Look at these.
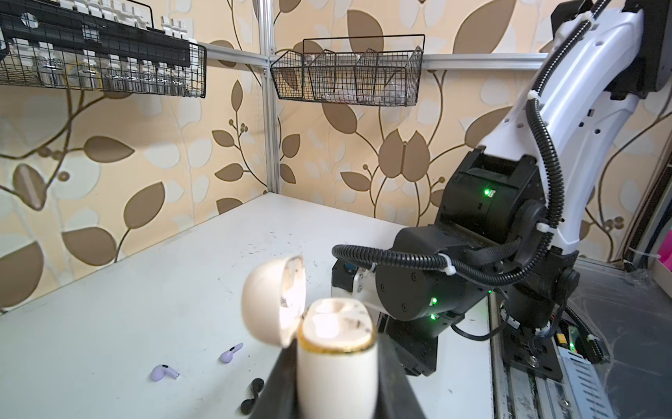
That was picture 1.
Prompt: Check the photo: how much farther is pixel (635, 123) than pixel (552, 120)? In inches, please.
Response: The gap is 11.4 in.

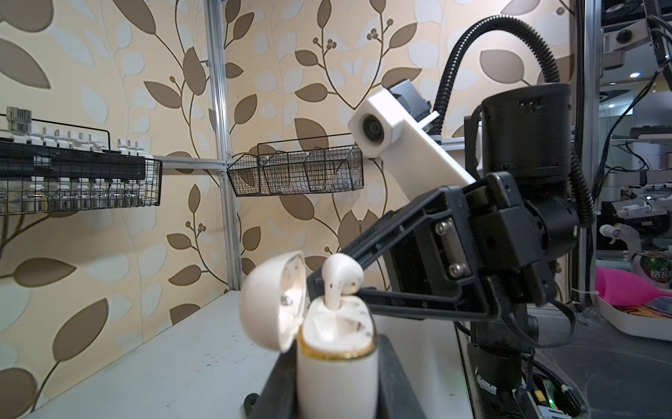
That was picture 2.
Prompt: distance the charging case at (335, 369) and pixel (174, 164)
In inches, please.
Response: Approximately 32.9 in.

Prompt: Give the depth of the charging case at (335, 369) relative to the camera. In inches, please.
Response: 2.5 in from the camera.

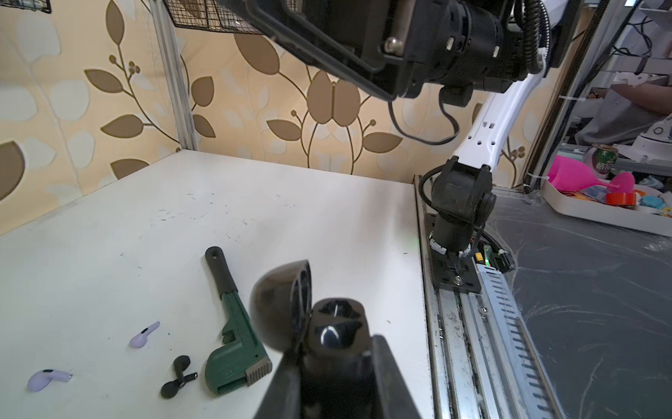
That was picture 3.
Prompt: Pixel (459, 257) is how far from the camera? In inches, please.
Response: Around 17.5 in.

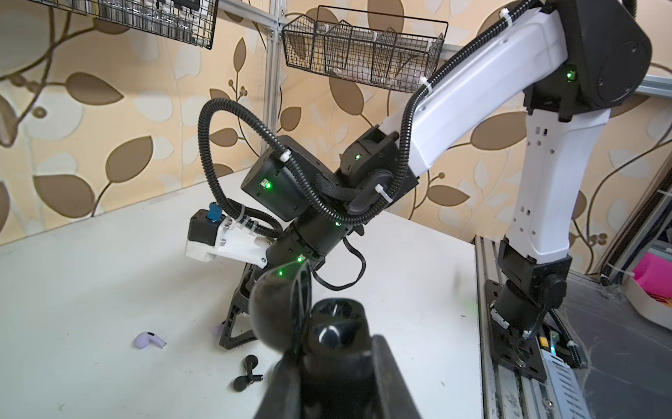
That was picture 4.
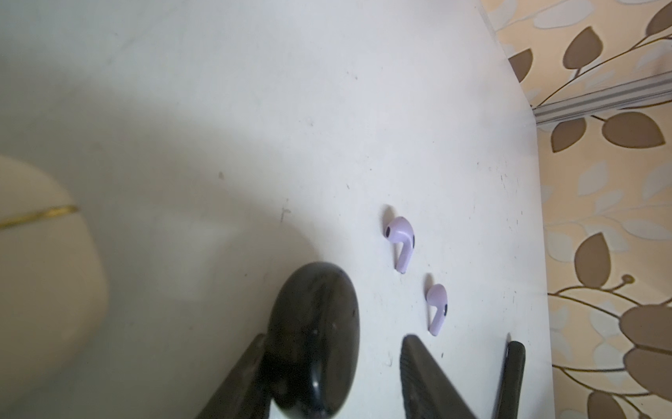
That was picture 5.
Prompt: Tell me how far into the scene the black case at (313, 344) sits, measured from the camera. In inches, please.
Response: 3.2 in from the camera.

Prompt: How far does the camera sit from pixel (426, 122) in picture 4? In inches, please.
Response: I'd estimate 10.1 in.

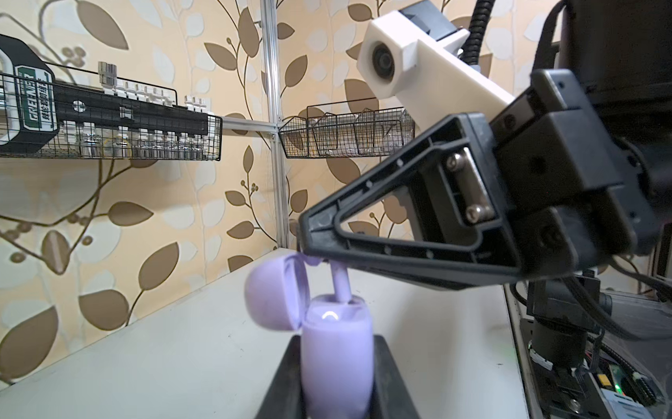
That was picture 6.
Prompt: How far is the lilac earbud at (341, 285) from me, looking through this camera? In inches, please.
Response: Around 3.5 in.

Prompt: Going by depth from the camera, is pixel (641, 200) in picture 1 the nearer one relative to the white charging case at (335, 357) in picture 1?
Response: no

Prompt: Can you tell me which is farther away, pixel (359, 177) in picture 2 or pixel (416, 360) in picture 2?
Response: Pixel (359, 177) in picture 2 lies farther out.

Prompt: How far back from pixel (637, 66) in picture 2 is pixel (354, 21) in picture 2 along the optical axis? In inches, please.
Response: Pixel (354, 21) in picture 2 is 7.8 in farther back.

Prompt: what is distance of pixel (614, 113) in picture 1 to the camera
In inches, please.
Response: It's 11.7 in away.

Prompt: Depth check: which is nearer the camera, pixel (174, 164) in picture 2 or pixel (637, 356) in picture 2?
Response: Pretty sure it's pixel (637, 356) in picture 2.

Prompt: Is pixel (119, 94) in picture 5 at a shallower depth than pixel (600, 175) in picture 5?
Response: yes

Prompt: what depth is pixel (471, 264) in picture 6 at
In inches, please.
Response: 3.7 in from the camera.

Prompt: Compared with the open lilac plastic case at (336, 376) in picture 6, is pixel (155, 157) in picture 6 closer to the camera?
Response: no

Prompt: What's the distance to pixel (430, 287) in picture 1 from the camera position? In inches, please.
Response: Estimated at 8.1 in.

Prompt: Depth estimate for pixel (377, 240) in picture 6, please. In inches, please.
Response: It's about 3.9 in away.

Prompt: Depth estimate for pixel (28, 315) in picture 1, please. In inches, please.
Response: I'd say 16.9 in.

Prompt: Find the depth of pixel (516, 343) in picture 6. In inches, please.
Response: Pixel (516, 343) in picture 6 sits about 18.1 in away.

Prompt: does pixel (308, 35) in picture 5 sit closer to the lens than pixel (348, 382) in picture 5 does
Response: no

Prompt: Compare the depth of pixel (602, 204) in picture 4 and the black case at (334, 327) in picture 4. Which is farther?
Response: It would be pixel (602, 204) in picture 4.

